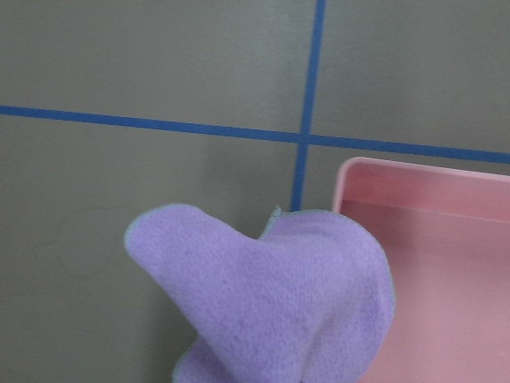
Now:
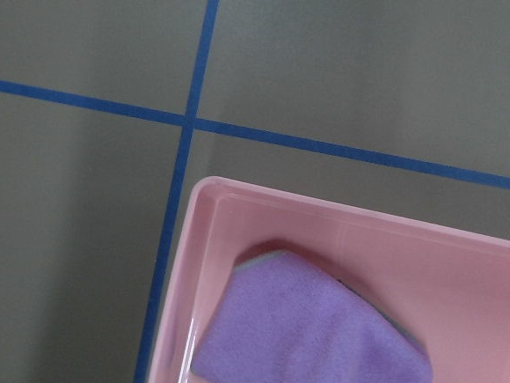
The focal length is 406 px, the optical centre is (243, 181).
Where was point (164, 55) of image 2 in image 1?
[278, 86]
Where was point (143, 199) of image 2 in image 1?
[268, 207]
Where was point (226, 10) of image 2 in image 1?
[327, 46]
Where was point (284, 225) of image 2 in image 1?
[402, 223]
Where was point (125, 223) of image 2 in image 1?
[253, 230]
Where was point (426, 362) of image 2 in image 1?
out of view
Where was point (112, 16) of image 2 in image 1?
[232, 60]
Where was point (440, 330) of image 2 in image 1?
out of view
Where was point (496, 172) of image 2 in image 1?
out of view
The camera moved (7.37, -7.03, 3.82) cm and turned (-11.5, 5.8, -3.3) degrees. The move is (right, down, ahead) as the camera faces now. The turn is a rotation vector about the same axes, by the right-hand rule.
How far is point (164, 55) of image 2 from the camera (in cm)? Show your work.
Same point in image 1: (278, 86)
Lens distortion: small
Without the rotation = (278, 86) rotated by (11.5, -5.8, 3.3) degrees = (246, -4)
Shift in x = 246 − 164 = 82 px
Pixels from centre = 246 − 243 = 3 px
Depth = (focal length × move right − pixels from centre × move ahead) ÷ shift = (406 × 7.37 − 3 × 3.82) ÷ 82 = (2992.22 − 11.46) ÷ 82 = 2980.76 ÷ 82 = 36.4 cm
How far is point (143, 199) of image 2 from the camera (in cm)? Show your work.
Same point in image 1: (268, 207)
Lens distortion: small
Without the rotation = (268, 207) rotated by (11.5, -5.8, 3.3) degrees = (228, 125)
Shift in x = 228 − 143 = 85 px
Pixels from centre = 228 − 243 = -15 px
Depth = (focal length × move right − pixels from centre × move ahead) ÷ shift = (406 × 7.37 − (-15) × 3.82) ÷ 85 = (2992.22 − (-57.3)) ÷ 85 = 3049.52 ÷ 85 = 35.9 cm
